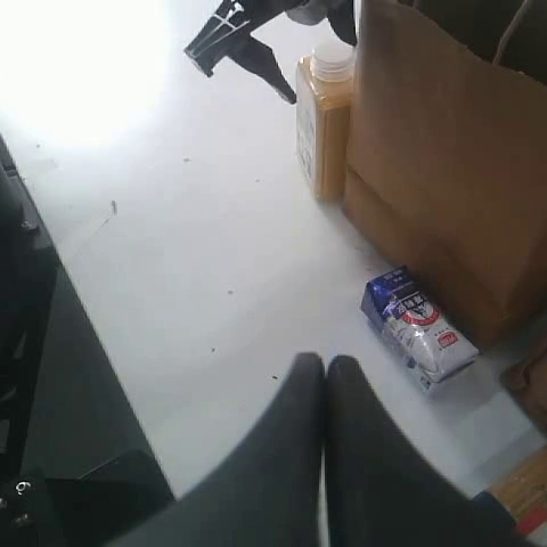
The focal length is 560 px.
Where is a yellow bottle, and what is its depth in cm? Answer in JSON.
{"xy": [324, 79], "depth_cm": 52.7}
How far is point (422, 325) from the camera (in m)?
0.464
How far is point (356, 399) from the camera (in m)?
0.095
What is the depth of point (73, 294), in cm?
54.4
